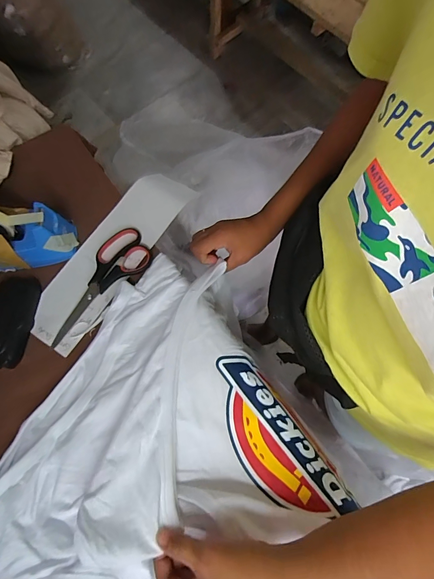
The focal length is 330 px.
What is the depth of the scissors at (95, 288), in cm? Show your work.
Edges: (50, 345), (152, 257)
Real span across the view ~ 18.0 cm
Span in the image = sqrt((152 - 50)**2 + (345 - 257)**2) = 135 px
Distance from the camera = focal length * real span / span in the image = 330 * 18.0 / 135 = 44.0 cm
